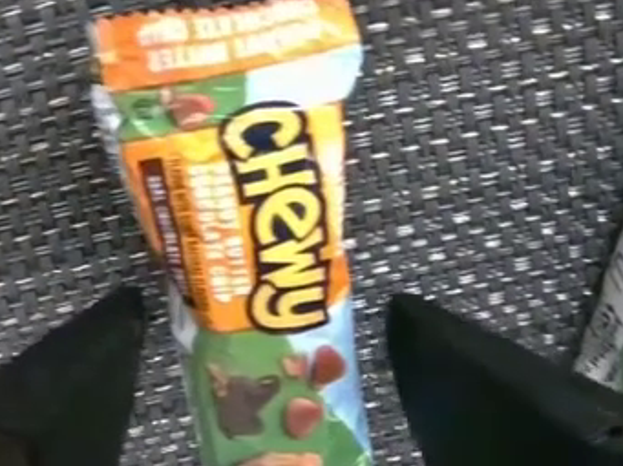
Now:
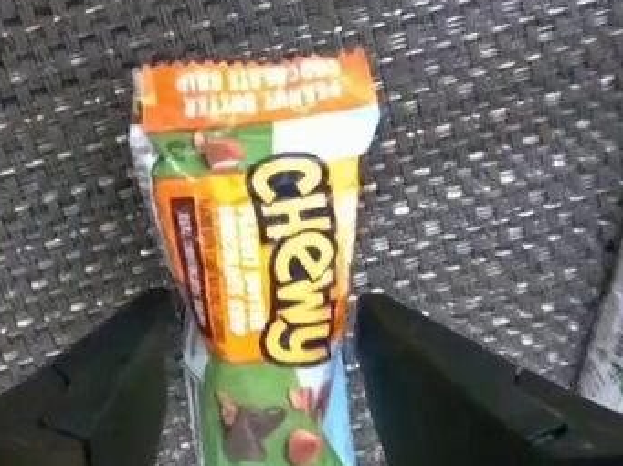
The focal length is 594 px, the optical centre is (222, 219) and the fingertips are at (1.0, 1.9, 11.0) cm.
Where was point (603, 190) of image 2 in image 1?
out of view
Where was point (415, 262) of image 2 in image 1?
[426, 123]
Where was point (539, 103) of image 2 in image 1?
out of view
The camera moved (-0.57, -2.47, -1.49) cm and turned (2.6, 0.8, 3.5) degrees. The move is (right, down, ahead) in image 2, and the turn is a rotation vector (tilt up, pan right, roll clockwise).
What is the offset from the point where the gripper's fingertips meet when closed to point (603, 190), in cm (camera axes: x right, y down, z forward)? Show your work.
Match in image 1: out of view, so can't triangulate
Depth by eye ≈ 12.7 cm
Right of the camera ≈ 8.3 cm
Down from the camera ≈ -0.6 cm
Offset = (right, down, depth) − fingertips = (8.3, -0.6, 12.7) − (1.0, 1.9, 11.0) = (7.3, -2.5, 1.7) cm
Between the fingers? no
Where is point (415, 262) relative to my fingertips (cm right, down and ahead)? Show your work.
Match in image 1: (426, 123)
Lens distortion: small
Without the rotation = (426, 123) rotated by (-2.6, -0.8, -3.5) degrees = (410, 139)
Disparity in y = 139 − 262 = -123 px
Pixels from centre = 139 − 219 = -80 px
Depth = (focal length × move down − pixels from centre × move ahead) ÷ disparity = (594 × (-2.47) − (-80) × (-1.49)) ÷ (-123) = (-1467.18 − 119.2) ÷ (-123) = -1586.38 ÷ (-123) = 12.9 cm
Right of the camera = (x − centre x) × depth ÷ focal length = (415 − 222) × 12.9 ÷ 594 = 4.2 cm
Down from the camera = (y − centre y) × depth ÷ focal length = (262 − 219) × 12.9 ÷ 594 = 0.9 cm
Offset = (right, down, depth) − fingertips = (4.2, 0.9, 12.9) − (1.0, 1.9, 11.0) = (3.2, -1.0, 1.9) cm
Between the fingers? no
